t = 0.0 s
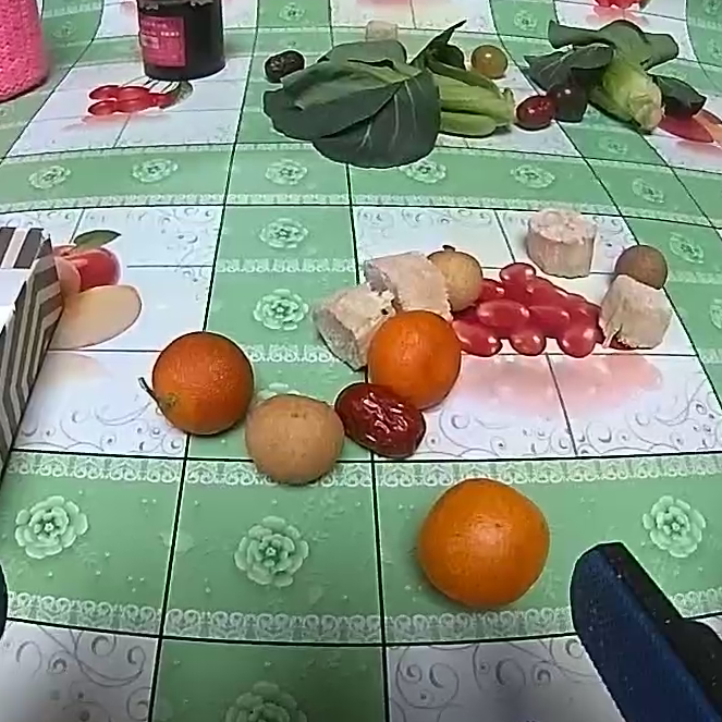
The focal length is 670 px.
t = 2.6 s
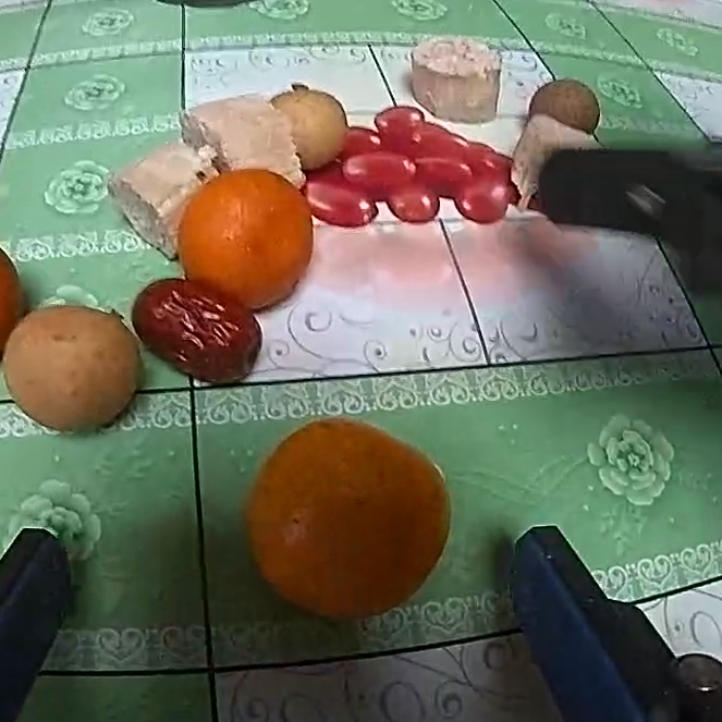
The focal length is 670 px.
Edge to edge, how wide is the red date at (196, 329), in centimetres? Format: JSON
{"estimate_cm": 1.8}
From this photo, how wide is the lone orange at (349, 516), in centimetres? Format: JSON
{"estimate_cm": 3.3}
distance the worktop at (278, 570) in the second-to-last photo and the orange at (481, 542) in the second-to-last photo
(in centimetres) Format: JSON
{"estimate_cm": 5.7}
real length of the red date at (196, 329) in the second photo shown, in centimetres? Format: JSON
{"estimate_cm": 2.8}
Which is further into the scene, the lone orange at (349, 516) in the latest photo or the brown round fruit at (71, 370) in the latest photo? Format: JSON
{"estimate": "brown round fruit"}
